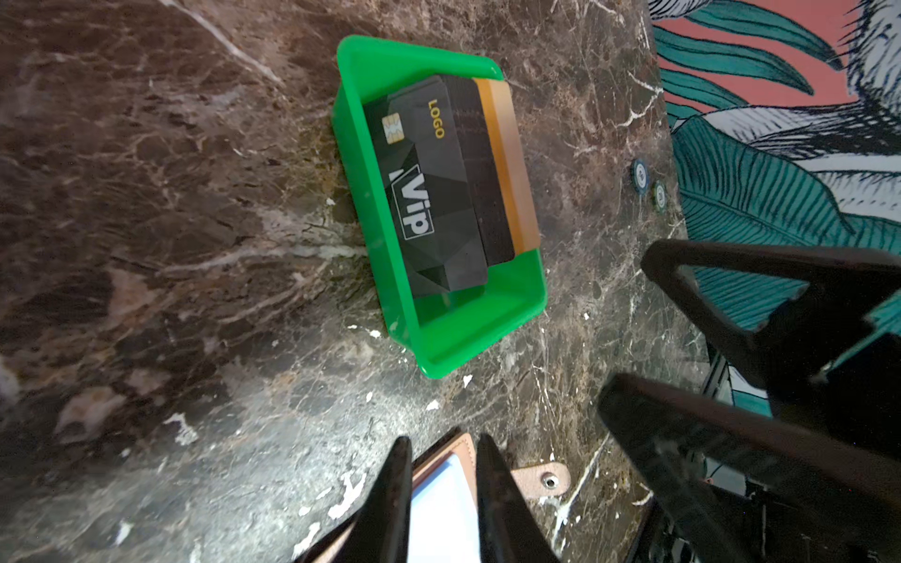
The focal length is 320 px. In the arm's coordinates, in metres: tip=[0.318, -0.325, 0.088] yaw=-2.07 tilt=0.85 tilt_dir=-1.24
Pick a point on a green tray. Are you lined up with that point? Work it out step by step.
Green tray: pixel (448, 327)
Going straight down, the gripper lands at: (345, 401)
Gap right in the picture ≈ 0.049 m
Gap up in the picture ≈ 0.032 m
Picture right, in the arm's axes = (cos(yaw), sin(yaw)) = (cos(-2.07), sin(-2.07)) = (-0.479, -0.878)
Picture up, in the arm's axes = (-sin(yaw), cos(yaw)) = (0.878, -0.479)
Move = gap right × picture right + gap up × picture up = 0.049 × (-0.479, -0.878) + 0.032 × (0.878, -0.479) = (0.005, -0.058) m
Goal = tip + move = (0.318, -0.325) + (0.005, -0.058) = (0.323, -0.383) m
Length of the move = √(0.005² + (-0.058)²) = 0.058 m
Lined up (within 0.02 m)? 0.058 ≥ 0.02, so no
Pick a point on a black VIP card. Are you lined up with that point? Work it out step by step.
Black VIP card: pixel (411, 118)
Going straight down, the gripper lands at: (345, 401)
Gap right in the picture ≈ 0.011 m
Gap up in the picture ≈ 0.120 m
Picture right, in the arm's axes = (cos(yaw), sin(yaw)) = (cos(-2.07), sin(-2.07)) = (-0.479, -0.878)
Picture up, in the arm's axes = (-sin(yaw), cos(yaw)) = (0.878, -0.479)
Move = gap right × picture right + gap up × picture up = 0.011 × (-0.479, -0.878) + 0.120 × (0.878, -0.479) = (0.100, -0.067) m
Goal = tip + move = (0.318, -0.325) + (0.100, -0.067) = (0.418, -0.392) m
Length of the move = √(0.100² + (-0.067)²) = 0.120 m
Lined up (within 0.02 m)? 0.120 ≥ 0.02, so no
